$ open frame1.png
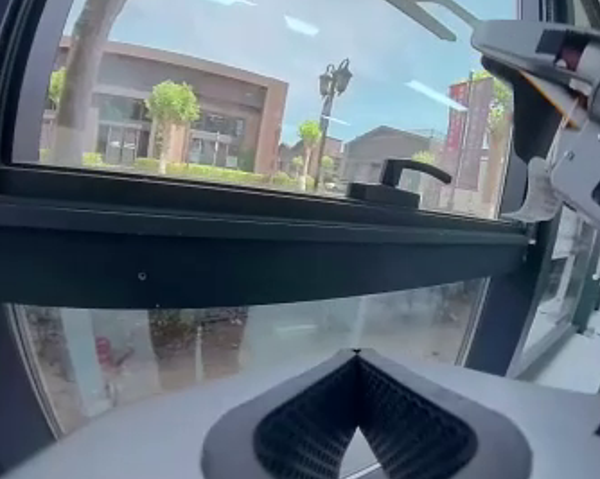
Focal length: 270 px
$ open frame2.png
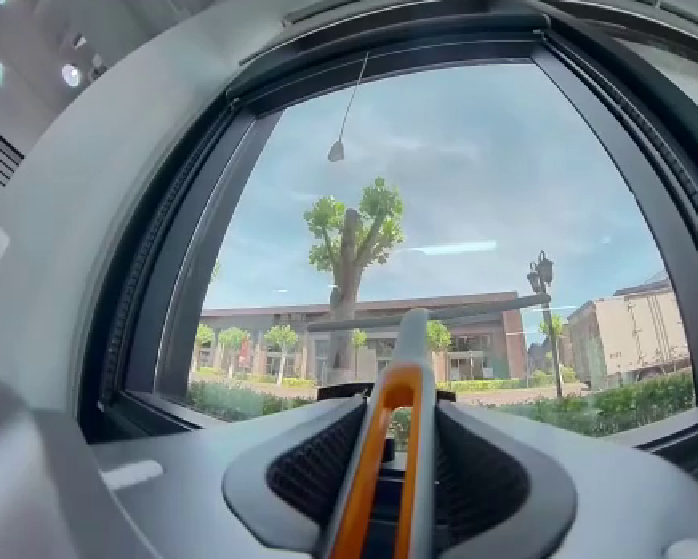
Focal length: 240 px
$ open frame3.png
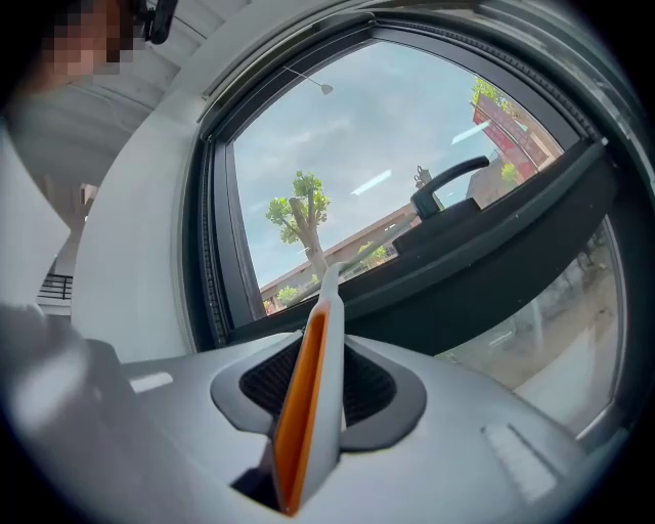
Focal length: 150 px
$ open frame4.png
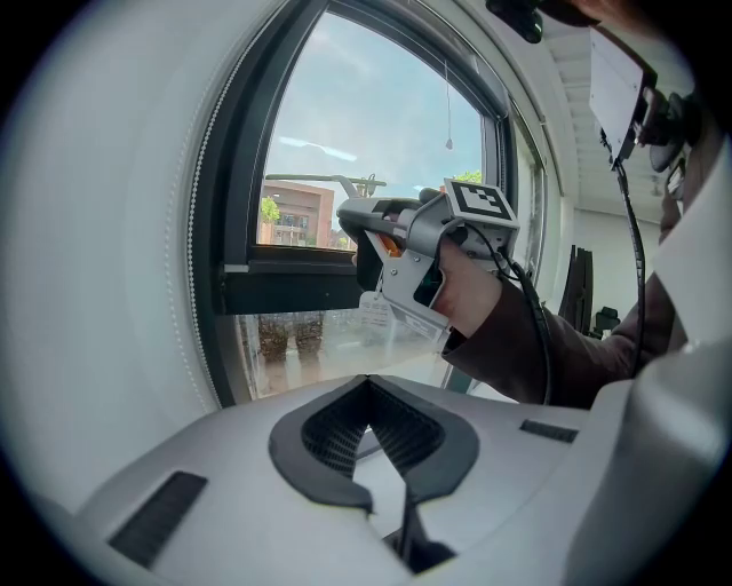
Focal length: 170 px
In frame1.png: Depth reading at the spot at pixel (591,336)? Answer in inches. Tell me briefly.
Close to 50.8 in.
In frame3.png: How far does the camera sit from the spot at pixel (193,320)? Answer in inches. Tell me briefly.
Depth: 10.1 in.
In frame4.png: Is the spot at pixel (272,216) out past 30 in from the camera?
No.
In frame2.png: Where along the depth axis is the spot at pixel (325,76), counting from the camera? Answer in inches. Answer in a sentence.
It's roughly 19.6 in from the lens.
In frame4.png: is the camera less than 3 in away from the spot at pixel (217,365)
No.
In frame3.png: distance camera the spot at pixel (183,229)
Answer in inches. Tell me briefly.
Approximately 12.7 in.
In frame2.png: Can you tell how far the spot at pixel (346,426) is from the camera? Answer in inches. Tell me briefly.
Looks like 3.4 in.
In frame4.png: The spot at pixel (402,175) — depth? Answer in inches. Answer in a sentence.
I'd estimate 15.3 in.
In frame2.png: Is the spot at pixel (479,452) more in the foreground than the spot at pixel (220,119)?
Yes.
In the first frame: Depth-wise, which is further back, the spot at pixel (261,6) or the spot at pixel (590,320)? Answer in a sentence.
That's the spot at pixel (590,320).
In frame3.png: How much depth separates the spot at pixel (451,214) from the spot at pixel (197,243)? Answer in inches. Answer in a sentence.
The spot at pixel (197,243) is farther by 7.2 in.
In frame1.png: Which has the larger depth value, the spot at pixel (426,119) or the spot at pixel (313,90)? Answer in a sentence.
That's the spot at pixel (426,119).
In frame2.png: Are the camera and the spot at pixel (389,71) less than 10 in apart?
No.
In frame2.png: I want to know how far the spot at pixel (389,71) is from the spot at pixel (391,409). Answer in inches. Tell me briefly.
Looks like 26.1 in.
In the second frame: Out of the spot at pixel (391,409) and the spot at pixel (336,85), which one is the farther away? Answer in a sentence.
The spot at pixel (336,85) is the farther one.
